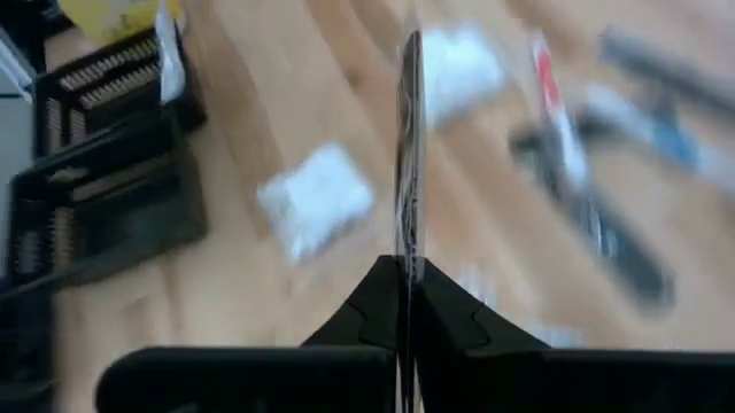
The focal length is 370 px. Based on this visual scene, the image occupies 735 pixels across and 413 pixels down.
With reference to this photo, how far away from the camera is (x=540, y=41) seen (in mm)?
341

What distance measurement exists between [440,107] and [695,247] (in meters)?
0.21

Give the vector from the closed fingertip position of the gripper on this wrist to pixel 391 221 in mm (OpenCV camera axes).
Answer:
(8, -7, 189)

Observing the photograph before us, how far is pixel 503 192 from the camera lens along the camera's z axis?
0.29m

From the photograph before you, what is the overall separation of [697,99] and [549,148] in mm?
124

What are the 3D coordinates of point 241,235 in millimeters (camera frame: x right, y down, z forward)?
(-107, 24, 318)

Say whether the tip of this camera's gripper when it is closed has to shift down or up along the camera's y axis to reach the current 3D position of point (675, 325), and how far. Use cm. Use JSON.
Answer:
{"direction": "down", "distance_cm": 5.6}

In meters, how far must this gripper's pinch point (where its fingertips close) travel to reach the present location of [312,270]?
0.19

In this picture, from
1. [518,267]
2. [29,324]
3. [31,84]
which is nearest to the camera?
[518,267]

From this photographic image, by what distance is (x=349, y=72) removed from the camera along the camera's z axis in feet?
1.21

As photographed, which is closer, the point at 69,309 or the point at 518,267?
the point at 518,267

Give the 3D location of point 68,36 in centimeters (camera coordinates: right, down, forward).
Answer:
(-38.6, -22.1, 47.6)

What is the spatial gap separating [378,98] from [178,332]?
0.26 m

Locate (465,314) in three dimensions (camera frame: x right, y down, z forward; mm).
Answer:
(18, 20, 70)

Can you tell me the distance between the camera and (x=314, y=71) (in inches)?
14.88

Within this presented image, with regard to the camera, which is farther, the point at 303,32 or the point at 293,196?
the point at 303,32

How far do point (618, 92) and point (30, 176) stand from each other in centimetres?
50.1

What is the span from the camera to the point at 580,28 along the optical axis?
13.36 inches

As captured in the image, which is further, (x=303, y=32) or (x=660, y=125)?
(x=303, y=32)

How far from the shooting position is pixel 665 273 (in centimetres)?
24.7

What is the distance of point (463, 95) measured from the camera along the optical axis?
13.07 inches

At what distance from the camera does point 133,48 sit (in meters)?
0.38

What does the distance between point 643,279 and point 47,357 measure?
45.4 centimetres

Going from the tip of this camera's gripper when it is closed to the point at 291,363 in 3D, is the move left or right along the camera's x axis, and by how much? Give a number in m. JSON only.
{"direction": "left", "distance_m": 0.018}

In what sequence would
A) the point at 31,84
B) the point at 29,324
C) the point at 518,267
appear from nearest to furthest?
the point at 518,267
the point at 29,324
the point at 31,84

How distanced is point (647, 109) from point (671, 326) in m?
0.17

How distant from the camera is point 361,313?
0.230 feet
